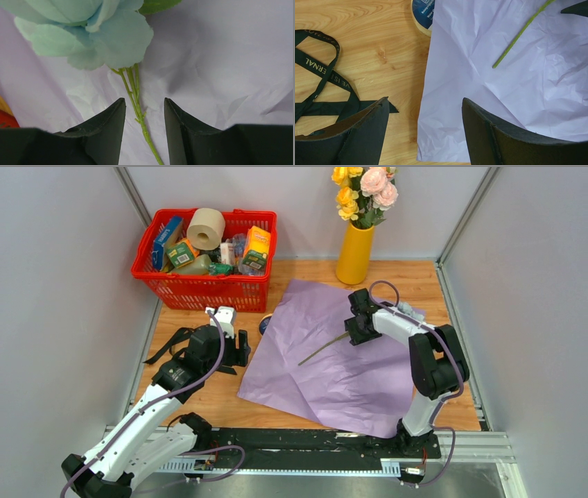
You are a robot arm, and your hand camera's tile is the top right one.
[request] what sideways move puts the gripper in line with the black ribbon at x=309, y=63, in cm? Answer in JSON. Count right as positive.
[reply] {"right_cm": -21.4}
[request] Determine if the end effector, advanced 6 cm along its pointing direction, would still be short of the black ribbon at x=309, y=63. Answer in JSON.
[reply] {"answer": true}
